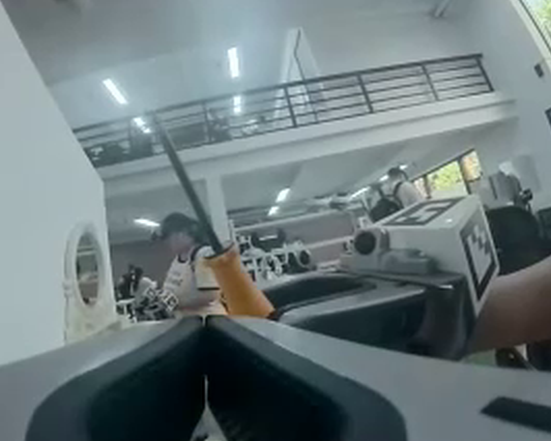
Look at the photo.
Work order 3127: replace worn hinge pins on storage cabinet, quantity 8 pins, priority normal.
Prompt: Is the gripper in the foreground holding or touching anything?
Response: The near jaws don't clearly hold anything, though an orange object with a long dark rod stands just beyond them.

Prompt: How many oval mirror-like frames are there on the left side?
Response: Just one.

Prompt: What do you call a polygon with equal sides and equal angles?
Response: It is called a regular polygon.

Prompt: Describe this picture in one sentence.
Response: A tilted wrist-camera view shows dark gripper jaws in front of an orange object with a long dark rod, in a bright two-level room with people and equipment in the background.

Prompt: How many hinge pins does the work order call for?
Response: 8 pins

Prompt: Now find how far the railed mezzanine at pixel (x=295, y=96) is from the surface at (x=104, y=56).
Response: about 11.4 ft

